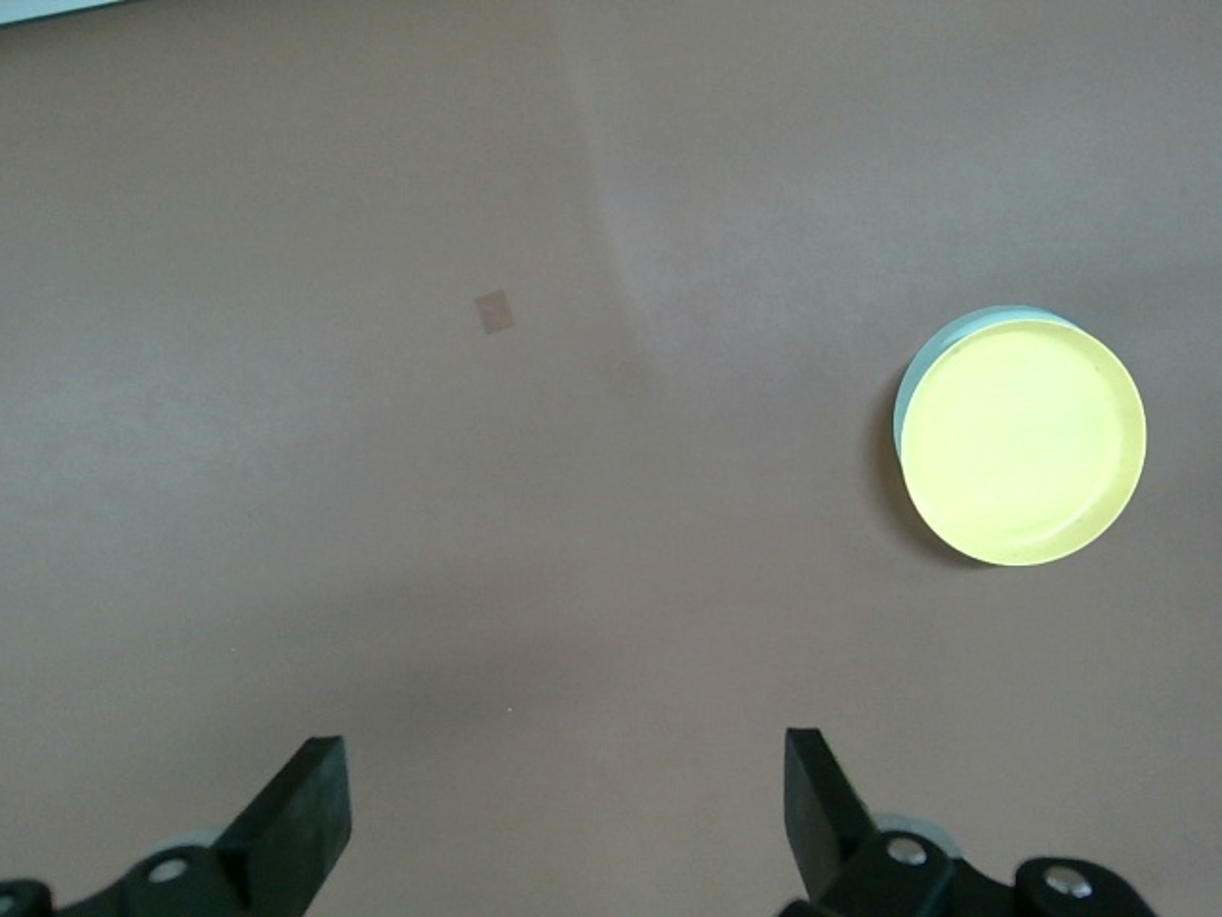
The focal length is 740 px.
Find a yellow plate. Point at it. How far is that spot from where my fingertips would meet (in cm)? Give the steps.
Where the fingertips would meet: pixel (570, 746), depth: about 16.4 cm
Yellow plate: pixel (1024, 421), depth: about 57.8 cm
Ahead = object depth - fingertip depth = 57.8 - 16.4 = 41.4 cm
Right of the fingertips: about 33.0 cm
Down from the fingertips: about -9.8 cm
Total distance = sqrt(ahead^2 + right^2 + down^2) = sqrt(41.4^2 + 33.0^2 + (-9.8)^2) = 53.8 cm
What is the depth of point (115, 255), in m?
0.568
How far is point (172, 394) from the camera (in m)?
0.578
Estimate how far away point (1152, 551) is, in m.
0.591
